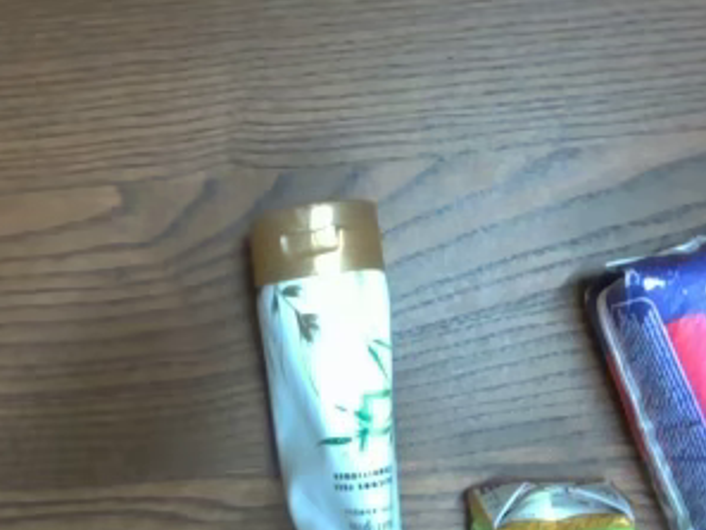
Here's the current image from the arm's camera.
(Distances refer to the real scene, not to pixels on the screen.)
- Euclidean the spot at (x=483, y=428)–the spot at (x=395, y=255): 77 millimetres
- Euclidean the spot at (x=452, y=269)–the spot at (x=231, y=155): 101 millimetres
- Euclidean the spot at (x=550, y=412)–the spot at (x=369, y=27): 172 millimetres
